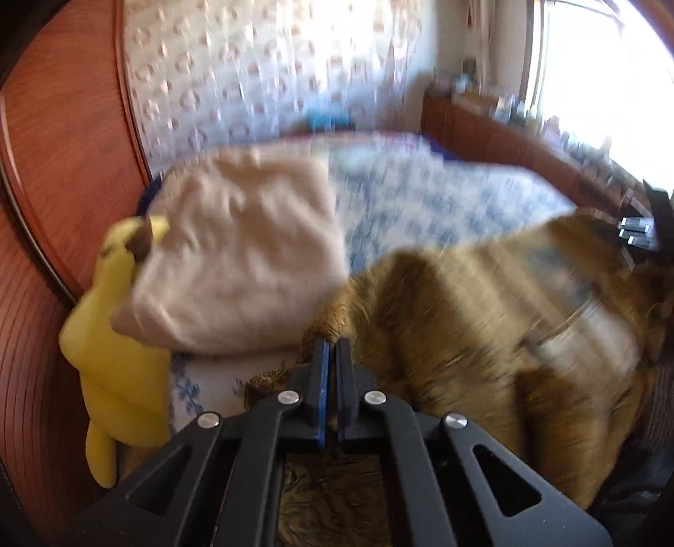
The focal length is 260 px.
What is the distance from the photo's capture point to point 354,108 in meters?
1.731

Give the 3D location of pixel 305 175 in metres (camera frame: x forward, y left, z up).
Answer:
(0.236, 0.029, 0.101)

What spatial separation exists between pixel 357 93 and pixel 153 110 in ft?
5.160

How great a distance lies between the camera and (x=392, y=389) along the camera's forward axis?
13.8cm

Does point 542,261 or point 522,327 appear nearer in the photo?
point 522,327

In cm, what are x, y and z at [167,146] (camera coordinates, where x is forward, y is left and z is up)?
(147.9, 129.0, 102.1)

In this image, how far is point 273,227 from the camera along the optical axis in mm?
201

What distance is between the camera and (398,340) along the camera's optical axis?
6.02 inches

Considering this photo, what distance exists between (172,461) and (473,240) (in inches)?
11.53

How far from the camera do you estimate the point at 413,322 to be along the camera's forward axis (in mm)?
153

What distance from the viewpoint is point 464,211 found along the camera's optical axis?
28.7cm

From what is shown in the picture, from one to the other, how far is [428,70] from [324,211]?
2.358m

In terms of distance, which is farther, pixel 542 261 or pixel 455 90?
pixel 455 90

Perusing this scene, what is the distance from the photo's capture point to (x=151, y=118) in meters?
1.261

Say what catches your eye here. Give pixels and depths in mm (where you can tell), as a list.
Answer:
- wooden wall panel (54, 147)
- folded beige cloth (239, 253): 191 mm
- gold patterned garment (485, 320): 152 mm
- yellow cloth (113, 370)

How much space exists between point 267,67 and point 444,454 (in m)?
2.071

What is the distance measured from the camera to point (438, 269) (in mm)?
160

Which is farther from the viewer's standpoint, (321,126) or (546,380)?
(321,126)
